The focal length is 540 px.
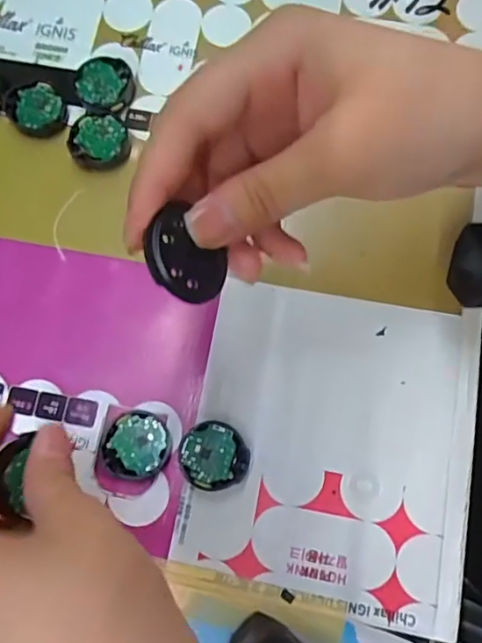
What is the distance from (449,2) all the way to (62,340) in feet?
0.924

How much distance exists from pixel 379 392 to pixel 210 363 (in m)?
0.081

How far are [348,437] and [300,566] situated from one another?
60 millimetres

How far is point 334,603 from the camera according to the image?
0.235 metres

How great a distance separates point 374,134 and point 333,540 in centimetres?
17.6

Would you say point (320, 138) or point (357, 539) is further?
point (357, 539)

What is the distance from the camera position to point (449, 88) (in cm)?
14.7

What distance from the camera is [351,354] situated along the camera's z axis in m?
0.260

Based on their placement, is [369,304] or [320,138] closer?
[320,138]

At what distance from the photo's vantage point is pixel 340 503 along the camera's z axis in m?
0.246

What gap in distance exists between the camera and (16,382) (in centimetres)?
26.2

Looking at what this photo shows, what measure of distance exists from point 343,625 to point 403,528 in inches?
1.88

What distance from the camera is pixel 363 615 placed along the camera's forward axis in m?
0.234

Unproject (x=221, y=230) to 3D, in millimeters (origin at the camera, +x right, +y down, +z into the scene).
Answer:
(-6, -26, 156)

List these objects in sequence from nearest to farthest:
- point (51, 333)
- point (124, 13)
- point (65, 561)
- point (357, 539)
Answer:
point (65, 561) → point (357, 539) → point (51, 333) → point (124, 13)

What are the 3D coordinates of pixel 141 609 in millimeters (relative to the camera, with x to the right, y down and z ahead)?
(-26, 75, 142)

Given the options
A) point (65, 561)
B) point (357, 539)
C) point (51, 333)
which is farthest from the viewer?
point (51, 333)

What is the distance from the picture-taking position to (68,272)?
0.894 ft

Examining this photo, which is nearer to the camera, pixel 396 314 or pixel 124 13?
pixel 396 314

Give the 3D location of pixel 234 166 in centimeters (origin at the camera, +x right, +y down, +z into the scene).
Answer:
(-0.2, -5.2, 18.0)

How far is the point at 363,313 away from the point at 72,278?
5.69 inches

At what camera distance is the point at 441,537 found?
238 millimetres

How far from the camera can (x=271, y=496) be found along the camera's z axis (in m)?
0.248
